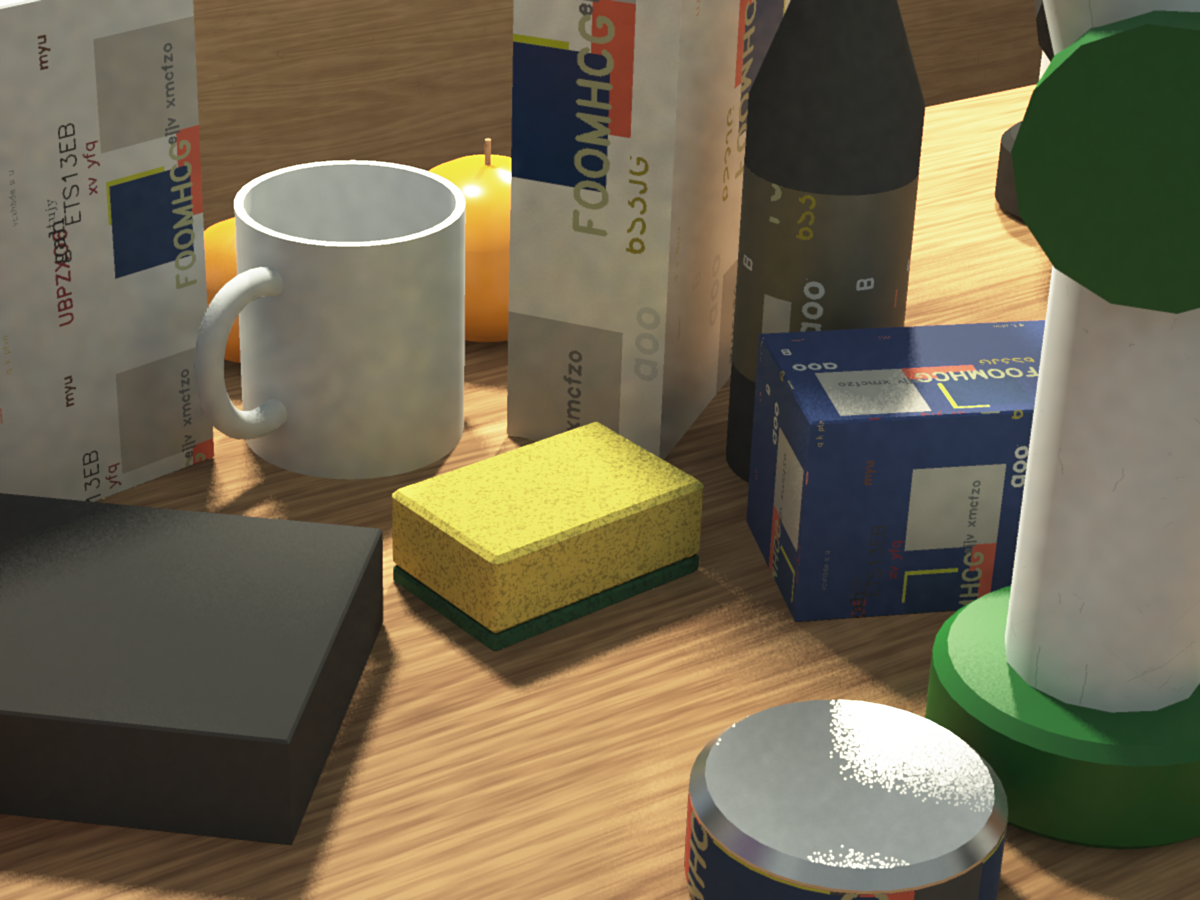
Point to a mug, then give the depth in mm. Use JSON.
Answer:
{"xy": [343, 320], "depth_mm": 829}

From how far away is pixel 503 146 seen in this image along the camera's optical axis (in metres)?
1.441

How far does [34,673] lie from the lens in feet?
2.217

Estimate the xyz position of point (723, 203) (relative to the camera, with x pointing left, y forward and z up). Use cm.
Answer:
(-4.5, 88.4, 9.0)

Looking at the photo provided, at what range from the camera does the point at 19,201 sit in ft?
2.524

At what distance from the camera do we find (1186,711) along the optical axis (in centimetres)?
67.8

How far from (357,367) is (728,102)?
16.4cm

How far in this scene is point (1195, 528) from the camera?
653mm

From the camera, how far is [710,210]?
871mm

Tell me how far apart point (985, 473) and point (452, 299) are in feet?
0.667

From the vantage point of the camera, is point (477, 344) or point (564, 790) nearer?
point (564, 790)

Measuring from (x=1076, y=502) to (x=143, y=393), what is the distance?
340 millimetres

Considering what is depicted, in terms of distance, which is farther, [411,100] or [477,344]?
[411,100]

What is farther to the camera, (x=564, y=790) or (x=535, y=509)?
(x=535, y=509)

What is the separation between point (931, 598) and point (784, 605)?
0.157 feet

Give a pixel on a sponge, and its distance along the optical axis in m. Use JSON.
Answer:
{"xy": [545, 534], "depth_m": 0.757}

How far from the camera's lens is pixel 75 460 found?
0.823 meters

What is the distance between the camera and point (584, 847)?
26.40 inches

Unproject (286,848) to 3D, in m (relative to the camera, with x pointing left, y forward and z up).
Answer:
(0.086, 0.666, -0.110)
